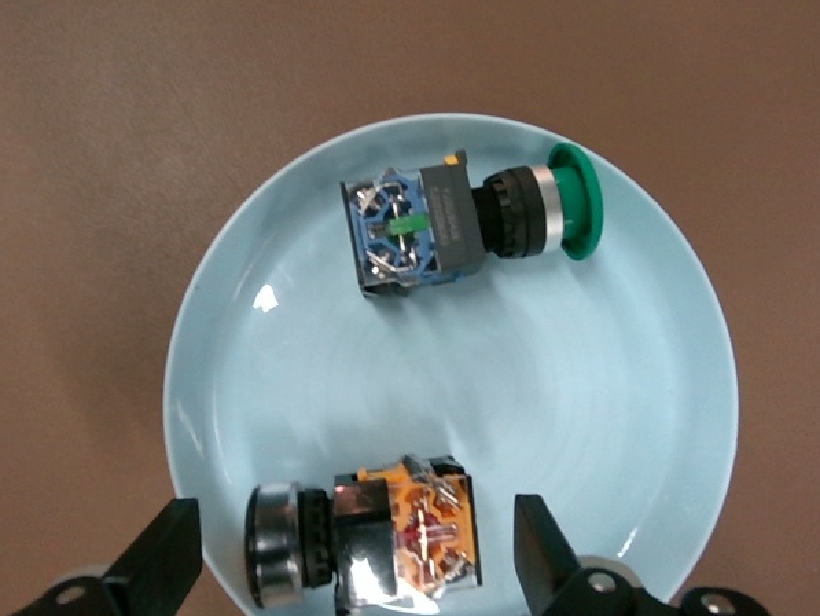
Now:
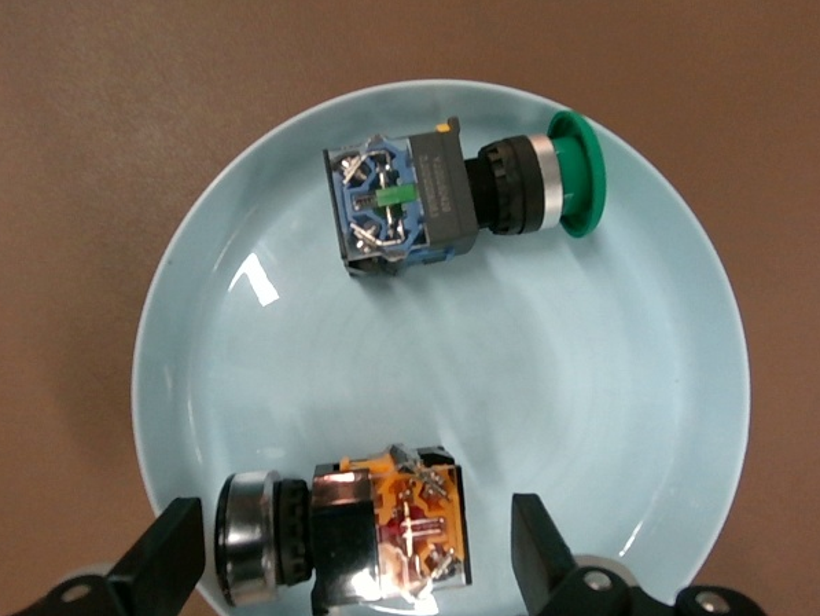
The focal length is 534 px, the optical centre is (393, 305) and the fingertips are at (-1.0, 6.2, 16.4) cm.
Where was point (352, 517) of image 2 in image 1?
[371, 524]
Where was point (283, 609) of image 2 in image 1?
[308, 611]
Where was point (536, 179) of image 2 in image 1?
[538, 207]
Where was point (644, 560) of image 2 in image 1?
[643, 560]
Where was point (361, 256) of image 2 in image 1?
[377, 282]
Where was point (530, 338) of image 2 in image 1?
[533, 354]
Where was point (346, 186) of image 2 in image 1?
[362, 216]
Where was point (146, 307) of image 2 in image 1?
[175, 331]
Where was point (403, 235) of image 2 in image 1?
[415, 262]
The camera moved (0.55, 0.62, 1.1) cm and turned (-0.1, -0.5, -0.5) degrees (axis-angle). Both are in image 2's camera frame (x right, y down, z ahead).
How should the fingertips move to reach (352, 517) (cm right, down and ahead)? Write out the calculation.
Same point in image 1: (371, 524)
Lens distortion: small
Without the rotation = (371, 524) rotated by (0.1, 0.5, 0.5) degrees = (374, 523)
Disparity in x = 374 - 352 = 22 px
Pixels from centre = 374 - 393 = -19 px
Depth = (focal length × move right - pixels from centre × move ahead) / disparity = (534 × 0.55 - (-19) × 1.1) / 22 = (293.7 - (-20.9)) / 22 = 314.6 / 22 = 14.3 cm
Right of the camera = (x - centre x) × depth / focal length = (352 - 393) × 14.3 / 534 = -1.1 cm
Down from the camera = (y - centre y) × depth / focal length = (517 - 305) × 14.3 / 534 = 5.7 cm
From the fingertips = (right, down, depth) - fingertips = (-1.1, 5.7, 14.3) - (-1.0, 6.2, 16.4) = (-0.1, -0.5, -2.1) cm
Between the fingers? yes
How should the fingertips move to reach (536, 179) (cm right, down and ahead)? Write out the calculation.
Same point in image 1: (538, 207)
Lens distortion: small
Without the rotation = (538, 207) rotated by (0.1, 0.5, 0.5) degrees = (544, 207)
Disparity in y = 207 - 179 = 28 px
Pixels from centre = 207 - 305 = -98 px
Depth = (focal length × move down - pixels from centre × move ahead) / disparity = (534 × 0.62 - (-98) × 1.1) / 28 = (331.08 - (-107.8)) / 28 = 438.88 / 28 = 15.7 cm
Right of the camera = (x - centre x) × depth / focal length = (536 - 393) × 15.7 / 534 = 4.2 cm
Down from the camera = (y - centre y) × depth / focal length = (179 - 305) × 15.7 / 534 = -3.7 cm
From the fingertips = (right, down, depth) - fingertips = (4.2, -3.7, 15.7) - (-1.0, 6.2, 16.4) = (5.2, -9.9, -0.7) cm
Between the fingers? no
